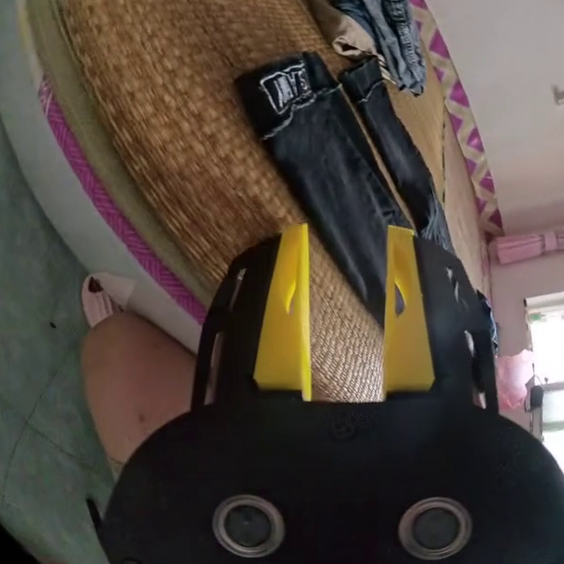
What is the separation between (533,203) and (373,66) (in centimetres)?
273.2

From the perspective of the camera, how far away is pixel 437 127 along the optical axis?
2.906ft

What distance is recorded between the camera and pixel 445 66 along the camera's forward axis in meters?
1.319

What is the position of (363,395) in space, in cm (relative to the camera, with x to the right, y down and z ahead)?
(7.9, 12.3, 26.1)

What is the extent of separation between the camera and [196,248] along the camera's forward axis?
160 mm

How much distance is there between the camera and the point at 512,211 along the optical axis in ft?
6.282

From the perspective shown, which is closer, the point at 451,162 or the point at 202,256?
the point at 202,256

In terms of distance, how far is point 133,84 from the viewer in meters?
0.122

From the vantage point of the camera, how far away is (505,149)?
1546 mm

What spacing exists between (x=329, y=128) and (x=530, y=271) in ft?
8.983

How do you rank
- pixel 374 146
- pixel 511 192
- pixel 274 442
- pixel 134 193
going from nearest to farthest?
1. pixel 274 442
2. pixel 134 193
3. pixel 374 146
4. pixel 511 192

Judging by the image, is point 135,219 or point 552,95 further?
point 552,95

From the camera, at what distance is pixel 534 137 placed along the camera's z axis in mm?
1312

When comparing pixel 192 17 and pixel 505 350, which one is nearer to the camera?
pixel 192 17

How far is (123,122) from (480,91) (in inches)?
97.95

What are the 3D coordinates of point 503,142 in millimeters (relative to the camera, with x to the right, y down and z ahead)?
(1912, -1167, 1519)

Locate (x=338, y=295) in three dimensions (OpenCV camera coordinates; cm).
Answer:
(5.5, 1.4, 25.5)

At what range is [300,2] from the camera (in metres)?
0.248

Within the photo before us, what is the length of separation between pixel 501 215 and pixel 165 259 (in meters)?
3.022

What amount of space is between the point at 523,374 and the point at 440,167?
57.62 inches

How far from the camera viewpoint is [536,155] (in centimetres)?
141.0

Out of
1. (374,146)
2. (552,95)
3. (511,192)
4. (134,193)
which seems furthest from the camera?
(511,192)

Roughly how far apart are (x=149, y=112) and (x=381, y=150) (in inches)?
13.90
